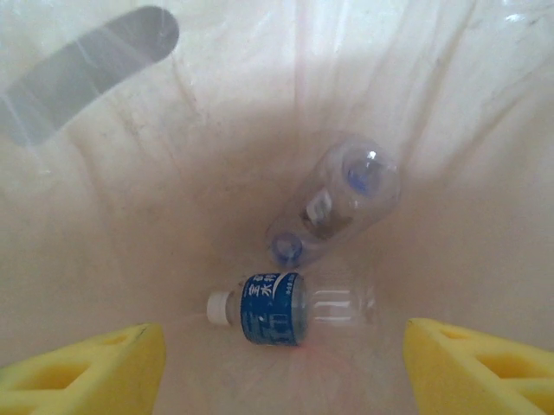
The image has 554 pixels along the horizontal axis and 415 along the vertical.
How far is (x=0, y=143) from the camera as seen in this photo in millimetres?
129

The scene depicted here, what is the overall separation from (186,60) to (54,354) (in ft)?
0.479

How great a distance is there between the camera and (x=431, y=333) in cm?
7.9

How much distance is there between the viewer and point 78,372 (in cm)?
7.1

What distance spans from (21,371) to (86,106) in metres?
0.126

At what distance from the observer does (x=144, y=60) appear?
161 mm

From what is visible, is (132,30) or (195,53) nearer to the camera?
(132,30)

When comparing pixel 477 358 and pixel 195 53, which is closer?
pixel 477 358

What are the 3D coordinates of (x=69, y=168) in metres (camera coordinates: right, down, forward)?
(-0.102, -0.019, 0.163)

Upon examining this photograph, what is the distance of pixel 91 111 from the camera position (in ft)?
0.519

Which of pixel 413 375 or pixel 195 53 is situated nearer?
pixel 413 375

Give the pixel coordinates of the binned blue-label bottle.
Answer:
(290,307)

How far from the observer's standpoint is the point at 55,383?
0.232 ft

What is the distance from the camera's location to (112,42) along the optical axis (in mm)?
146

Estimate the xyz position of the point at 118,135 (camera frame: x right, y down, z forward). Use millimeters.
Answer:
(-85, -38, 177)

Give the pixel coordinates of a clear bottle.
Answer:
(333, 203)

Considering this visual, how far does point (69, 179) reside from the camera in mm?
166

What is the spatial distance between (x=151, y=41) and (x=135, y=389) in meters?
0.145

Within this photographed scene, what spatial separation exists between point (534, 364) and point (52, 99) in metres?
0.182
